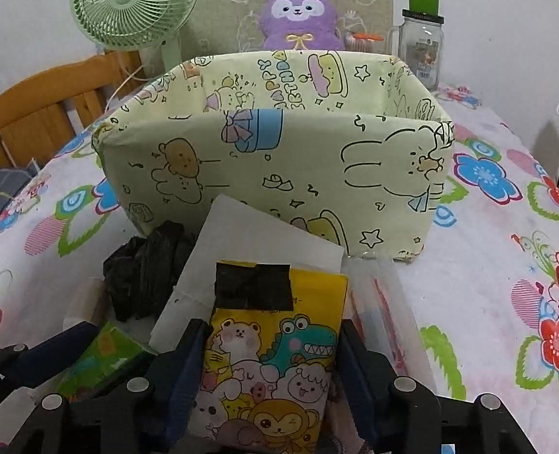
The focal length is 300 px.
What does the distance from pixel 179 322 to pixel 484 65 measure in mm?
738

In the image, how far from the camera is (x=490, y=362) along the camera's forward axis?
128mm

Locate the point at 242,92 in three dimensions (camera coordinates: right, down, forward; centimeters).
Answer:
(-3.3, -12.6, 26.0)

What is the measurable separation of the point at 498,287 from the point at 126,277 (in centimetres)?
23.9

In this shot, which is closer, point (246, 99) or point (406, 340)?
point (406, 340)

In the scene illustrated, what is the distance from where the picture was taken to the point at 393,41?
492 mm

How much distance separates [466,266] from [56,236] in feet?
1.151

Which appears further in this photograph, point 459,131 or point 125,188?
point 459,131

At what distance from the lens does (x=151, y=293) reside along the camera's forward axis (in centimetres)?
15.2

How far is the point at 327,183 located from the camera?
0.482ft

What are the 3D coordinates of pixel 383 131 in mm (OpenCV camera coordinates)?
(46, -43, 122)

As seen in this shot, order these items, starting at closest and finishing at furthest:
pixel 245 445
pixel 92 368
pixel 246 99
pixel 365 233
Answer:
1. pixel 245 445
2. pixel 92 368
3. pixel 365 233
4. pixel 246 99

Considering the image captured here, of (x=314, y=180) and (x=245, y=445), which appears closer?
(x=245, y=445)

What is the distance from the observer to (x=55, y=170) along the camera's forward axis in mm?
336

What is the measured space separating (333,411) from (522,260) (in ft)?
0.619

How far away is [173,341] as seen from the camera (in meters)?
0.123

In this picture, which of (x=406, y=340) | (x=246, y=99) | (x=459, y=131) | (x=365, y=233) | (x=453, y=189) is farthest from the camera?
(x=459, y=131)

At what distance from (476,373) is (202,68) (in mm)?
316

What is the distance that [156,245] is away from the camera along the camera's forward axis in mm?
160

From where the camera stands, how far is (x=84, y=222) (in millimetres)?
242

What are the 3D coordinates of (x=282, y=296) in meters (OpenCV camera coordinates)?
(0.001, 0.025, 0.107)

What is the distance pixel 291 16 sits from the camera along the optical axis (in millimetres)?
419

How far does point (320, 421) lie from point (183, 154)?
0.444 ft
